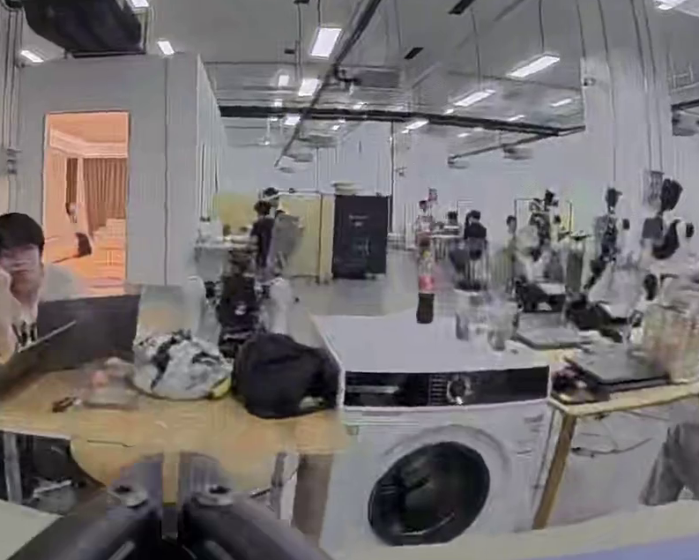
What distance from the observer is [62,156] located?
5363 millimetres

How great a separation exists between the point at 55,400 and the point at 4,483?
468 mm

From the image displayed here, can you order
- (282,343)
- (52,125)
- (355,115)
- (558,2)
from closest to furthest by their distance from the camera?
(282,343)
(52,125)
(558,2)
(355,115)

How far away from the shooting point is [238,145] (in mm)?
8018

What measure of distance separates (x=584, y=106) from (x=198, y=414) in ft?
23.05

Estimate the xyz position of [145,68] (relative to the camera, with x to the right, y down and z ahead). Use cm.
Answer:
(-234.2, -258.6, 532.8)

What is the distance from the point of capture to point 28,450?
1253 millimetres

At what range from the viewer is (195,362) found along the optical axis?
116.5 centimetres

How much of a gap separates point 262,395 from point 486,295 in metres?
0.70

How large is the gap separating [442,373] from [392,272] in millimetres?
7175

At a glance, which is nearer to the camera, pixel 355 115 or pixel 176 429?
pixel 176 429

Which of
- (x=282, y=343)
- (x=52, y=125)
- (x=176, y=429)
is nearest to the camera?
(x=176, y=429)

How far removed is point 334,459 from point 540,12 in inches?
302.19

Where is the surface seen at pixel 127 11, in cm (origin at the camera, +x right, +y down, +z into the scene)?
(-225.7, -299.5, 459.0)

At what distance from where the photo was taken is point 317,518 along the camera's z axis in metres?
1.25

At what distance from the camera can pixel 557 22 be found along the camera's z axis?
6622 mm

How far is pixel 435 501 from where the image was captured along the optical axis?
1.34m

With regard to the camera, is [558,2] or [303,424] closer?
[303,424]

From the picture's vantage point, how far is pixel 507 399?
129.2cm

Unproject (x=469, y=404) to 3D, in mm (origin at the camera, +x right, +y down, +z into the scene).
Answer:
(315, 308, 1262)

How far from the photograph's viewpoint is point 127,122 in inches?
210.88

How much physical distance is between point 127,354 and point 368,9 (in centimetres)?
565.6

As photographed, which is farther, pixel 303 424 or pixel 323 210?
pixel 323 210
